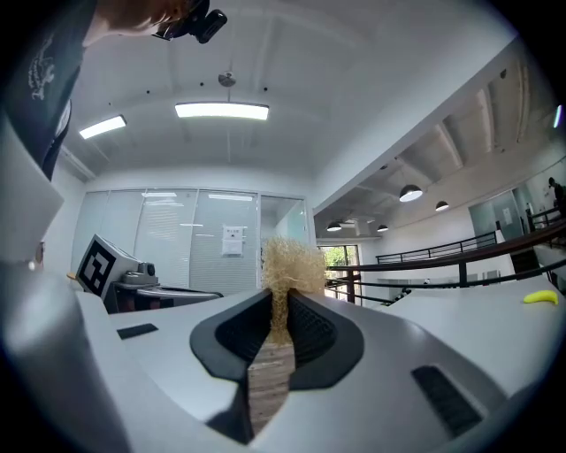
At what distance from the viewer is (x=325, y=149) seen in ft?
7.849

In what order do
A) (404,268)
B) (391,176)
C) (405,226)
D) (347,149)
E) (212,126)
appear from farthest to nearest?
1. (405,226)
2. (391,176)
3. (212,126)
4. (347,149)
5. (404,268)

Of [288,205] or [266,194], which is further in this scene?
[288,205]

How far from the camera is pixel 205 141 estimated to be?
2.529 metres

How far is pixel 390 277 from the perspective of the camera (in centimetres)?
593.5

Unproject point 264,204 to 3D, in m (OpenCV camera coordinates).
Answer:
(-0.374, -0.414, 2.733)

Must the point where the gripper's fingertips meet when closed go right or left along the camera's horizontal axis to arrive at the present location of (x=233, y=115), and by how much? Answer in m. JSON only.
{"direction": "left", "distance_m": 0.639}

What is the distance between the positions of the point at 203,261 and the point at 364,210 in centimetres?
698.6

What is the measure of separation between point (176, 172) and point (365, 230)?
6.533 metres

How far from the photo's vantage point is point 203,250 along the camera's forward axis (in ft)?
6.620

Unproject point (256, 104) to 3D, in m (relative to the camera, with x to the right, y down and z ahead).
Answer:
(-0.335, -1.496, 1.317)

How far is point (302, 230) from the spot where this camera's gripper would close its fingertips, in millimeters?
2697

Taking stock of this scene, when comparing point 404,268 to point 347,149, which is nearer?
point 404,268

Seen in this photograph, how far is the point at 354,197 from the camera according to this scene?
17.146 feet

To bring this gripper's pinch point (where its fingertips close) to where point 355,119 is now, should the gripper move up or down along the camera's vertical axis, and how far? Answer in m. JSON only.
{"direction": "up", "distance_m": 1.645}

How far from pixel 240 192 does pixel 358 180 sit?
6.696ft

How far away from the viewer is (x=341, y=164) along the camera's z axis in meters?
1.970

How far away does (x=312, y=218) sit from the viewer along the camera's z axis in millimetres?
2740

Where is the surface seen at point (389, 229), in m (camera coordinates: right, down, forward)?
(5.748, 0.262, 6.080)

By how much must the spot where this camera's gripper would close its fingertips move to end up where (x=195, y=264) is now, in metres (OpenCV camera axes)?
(-1.424, 0.595, 1.819)

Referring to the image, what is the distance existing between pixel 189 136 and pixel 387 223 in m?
8.809

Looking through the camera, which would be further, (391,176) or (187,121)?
(391,176)

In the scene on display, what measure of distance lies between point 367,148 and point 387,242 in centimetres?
687.6

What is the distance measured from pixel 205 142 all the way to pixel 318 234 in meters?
5.275

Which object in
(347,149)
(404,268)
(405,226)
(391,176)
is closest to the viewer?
(404,268)

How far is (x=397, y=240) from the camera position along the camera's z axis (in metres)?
5.624

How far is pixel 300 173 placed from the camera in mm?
2971
